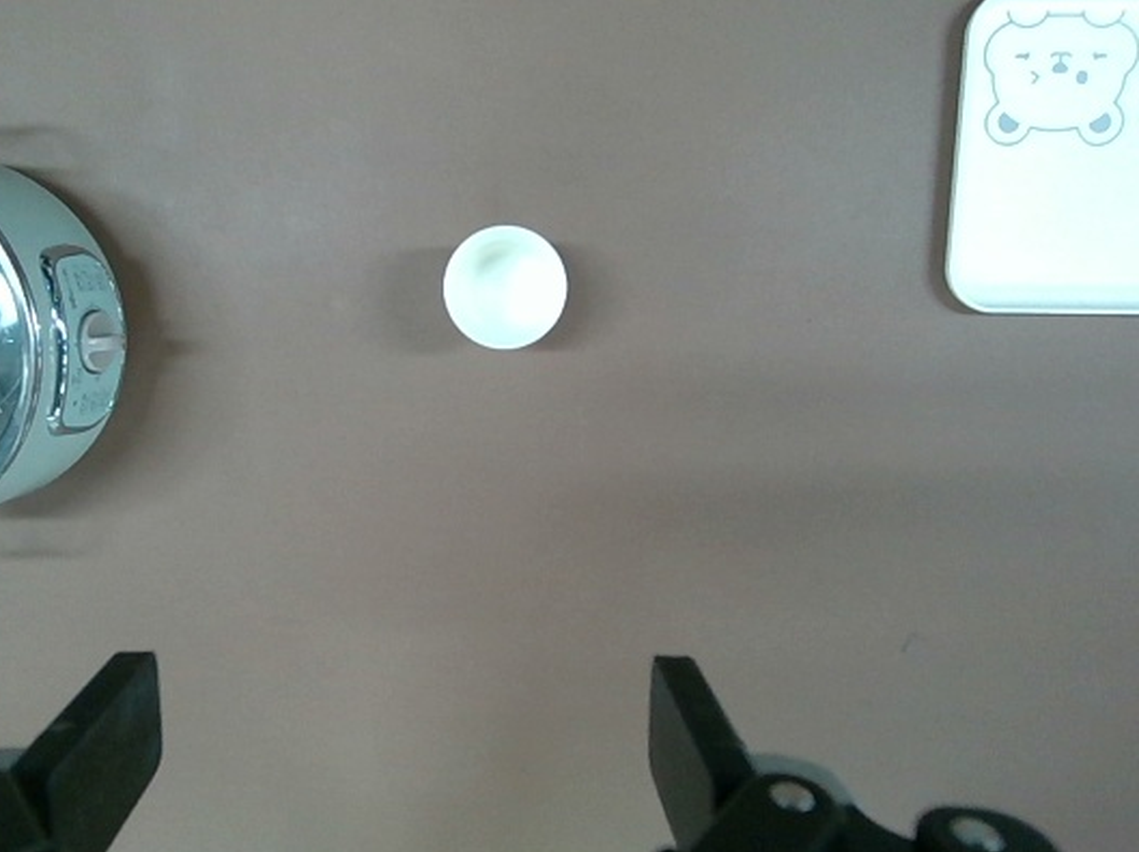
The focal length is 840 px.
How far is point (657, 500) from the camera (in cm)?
61.9
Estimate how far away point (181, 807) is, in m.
0.668
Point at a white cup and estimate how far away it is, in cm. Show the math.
Pixel: (504, 278)
Edges: (461, 330), (548, 243)
Size in pixels = √((548 − 461)² + (330 − 243)²) = 123 px
Physical size ≈ 7.6 cm
Distance = focal length × physical size / size in pixels = 840 × 7.6 / 123 = 51.9 cm
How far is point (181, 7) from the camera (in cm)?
59.0
